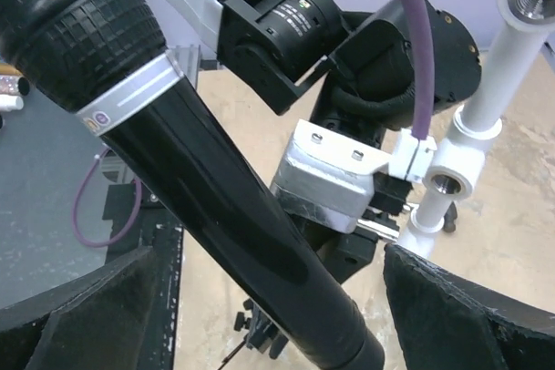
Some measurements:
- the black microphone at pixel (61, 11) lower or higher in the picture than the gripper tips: higher
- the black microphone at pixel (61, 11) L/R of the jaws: left
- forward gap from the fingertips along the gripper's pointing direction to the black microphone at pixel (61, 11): 1.1 cm
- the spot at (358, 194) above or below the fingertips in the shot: above
